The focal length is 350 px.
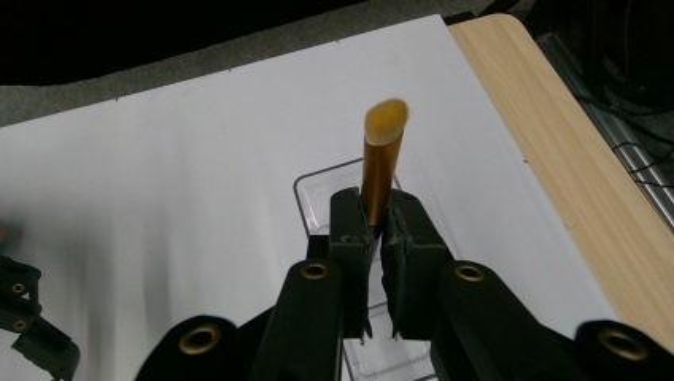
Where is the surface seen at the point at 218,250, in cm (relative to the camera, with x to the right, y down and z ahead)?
(-10.2, 5.1, 30.0)

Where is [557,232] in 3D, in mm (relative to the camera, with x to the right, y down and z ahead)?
(191, 35, 295)

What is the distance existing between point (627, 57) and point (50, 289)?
1489mm

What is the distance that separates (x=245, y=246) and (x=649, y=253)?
0.359 meters

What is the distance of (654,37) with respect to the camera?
988mm

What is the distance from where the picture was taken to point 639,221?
0.317 m

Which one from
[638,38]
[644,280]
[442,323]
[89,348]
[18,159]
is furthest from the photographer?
[638,38]

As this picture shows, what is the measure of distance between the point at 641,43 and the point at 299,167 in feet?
4.084

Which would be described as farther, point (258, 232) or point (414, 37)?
point (414, 37)

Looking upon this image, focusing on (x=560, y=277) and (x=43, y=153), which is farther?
(x=43, y=153)

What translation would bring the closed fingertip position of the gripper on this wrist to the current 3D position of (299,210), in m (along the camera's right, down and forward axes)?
(-0.041, 0.008, 0.198)

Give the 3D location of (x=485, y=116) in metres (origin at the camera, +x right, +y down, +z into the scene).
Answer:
(0.149, -0.075, 0.341)

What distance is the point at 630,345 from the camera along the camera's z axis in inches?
2.16

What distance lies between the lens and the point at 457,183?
31.4 centimetres

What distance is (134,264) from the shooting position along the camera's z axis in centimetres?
29.9

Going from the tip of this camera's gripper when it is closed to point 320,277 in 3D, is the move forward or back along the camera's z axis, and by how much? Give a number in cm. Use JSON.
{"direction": "back", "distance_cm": 4.3}

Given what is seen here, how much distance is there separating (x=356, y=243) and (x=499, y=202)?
0.880 ft

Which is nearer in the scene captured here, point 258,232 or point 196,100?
point 258,232

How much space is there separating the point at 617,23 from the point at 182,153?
1319 millimetres

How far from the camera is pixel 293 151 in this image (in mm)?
334

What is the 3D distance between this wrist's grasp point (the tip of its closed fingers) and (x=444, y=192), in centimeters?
21.8

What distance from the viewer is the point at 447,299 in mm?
66

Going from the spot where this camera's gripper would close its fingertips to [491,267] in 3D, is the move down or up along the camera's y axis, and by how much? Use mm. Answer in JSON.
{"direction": "down", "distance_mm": 54}

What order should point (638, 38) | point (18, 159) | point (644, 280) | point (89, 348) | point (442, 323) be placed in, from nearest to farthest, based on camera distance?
point (442, 323) < point (89, 348) < point (644, 280) < point (18, 159) < point (638, 38)

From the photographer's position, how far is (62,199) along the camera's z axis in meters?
0.327

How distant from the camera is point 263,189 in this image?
0.320 metres

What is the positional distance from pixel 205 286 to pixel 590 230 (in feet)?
1.144
